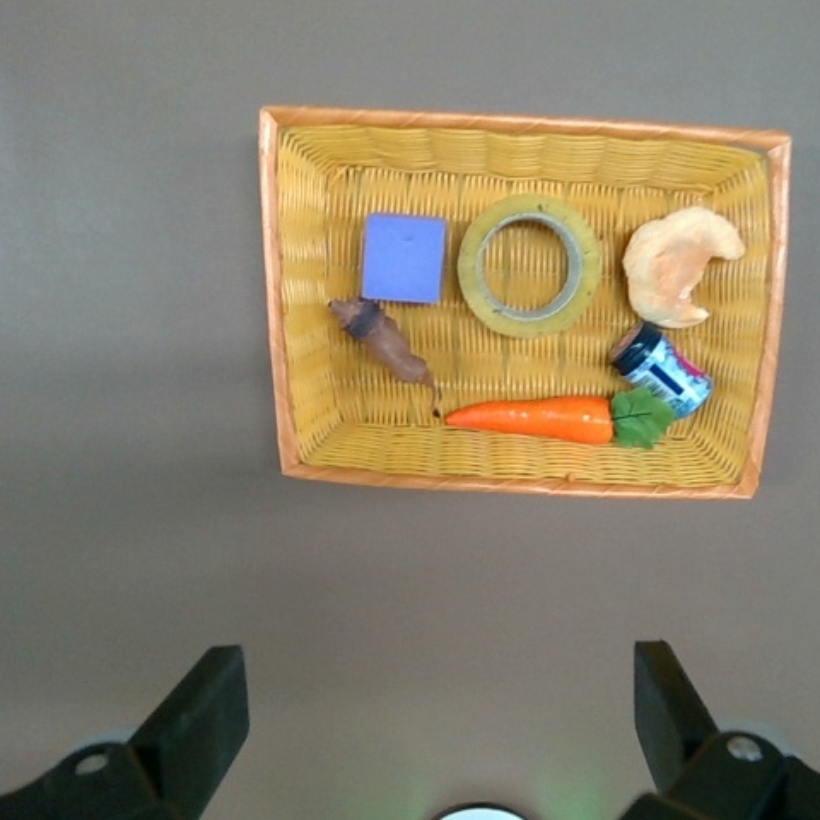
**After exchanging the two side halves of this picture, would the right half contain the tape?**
no

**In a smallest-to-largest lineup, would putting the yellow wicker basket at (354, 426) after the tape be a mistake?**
no

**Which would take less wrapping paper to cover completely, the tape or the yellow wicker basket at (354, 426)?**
the tape

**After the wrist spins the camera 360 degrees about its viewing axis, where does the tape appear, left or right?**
right

